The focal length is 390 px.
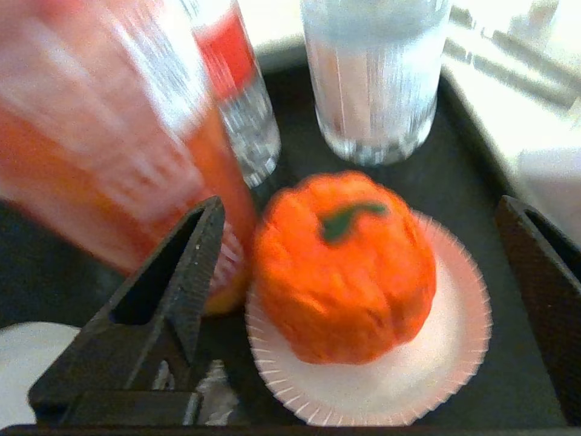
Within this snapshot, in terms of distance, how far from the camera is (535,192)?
7.76 inches

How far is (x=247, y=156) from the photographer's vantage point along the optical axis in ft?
0.747

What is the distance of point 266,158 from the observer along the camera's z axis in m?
0.238

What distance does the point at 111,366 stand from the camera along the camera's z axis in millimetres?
69

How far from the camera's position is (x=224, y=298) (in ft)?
0.624

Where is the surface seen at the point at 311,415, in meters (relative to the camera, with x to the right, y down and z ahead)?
(0.009, 0.081, 0.159)

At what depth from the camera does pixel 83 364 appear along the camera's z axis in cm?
7.0

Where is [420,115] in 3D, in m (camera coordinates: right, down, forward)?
(0.071, -0.056, 0.207)

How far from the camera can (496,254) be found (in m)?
0.189

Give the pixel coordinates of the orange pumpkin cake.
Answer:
[344,267]

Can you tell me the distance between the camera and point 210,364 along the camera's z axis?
0.194 meters
